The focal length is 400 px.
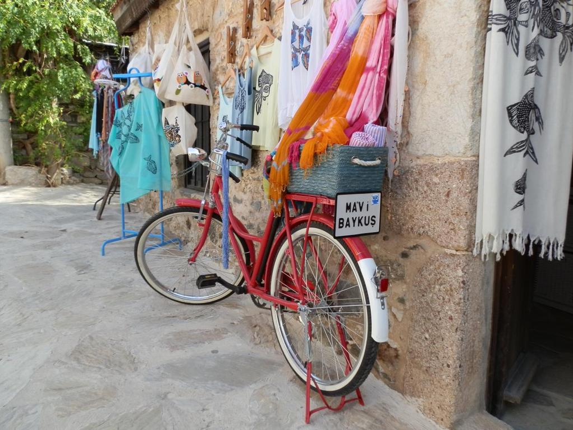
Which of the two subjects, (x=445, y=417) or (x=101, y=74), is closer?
(x=445, y=417)

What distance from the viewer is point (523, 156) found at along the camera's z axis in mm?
1422

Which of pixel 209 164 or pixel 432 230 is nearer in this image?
pixel 432 230

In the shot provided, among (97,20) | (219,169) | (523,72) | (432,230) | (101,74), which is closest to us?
(523,72)

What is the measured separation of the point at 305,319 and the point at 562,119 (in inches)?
50.0

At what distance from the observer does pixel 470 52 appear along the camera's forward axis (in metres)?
1.45

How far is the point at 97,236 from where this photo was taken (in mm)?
4824

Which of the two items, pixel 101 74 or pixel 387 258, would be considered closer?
pixel 387 258

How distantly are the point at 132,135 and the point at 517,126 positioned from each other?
333cm

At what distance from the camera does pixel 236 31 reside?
3.34 meters

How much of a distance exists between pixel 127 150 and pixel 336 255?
8.25ft

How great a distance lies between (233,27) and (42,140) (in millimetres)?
8136

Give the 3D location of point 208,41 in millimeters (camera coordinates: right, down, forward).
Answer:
(-814, -1806, 4180)

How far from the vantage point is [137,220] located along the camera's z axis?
568cm

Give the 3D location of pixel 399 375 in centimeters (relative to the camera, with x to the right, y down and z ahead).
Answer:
(52, 74, 184)

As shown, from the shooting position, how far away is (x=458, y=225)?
5.08 ft

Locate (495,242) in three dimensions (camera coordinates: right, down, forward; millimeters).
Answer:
(754, 98, 1443)

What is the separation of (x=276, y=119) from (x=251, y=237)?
2.90 ft

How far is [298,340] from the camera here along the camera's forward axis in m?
2.33

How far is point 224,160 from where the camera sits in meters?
2.31

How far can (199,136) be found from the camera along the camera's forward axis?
15.5 feet

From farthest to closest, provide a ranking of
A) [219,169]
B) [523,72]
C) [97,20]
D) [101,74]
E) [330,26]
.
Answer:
[97,20] → [101,74] → [219,169] → [330,26] → [523,72]

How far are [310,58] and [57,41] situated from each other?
29.7 ft
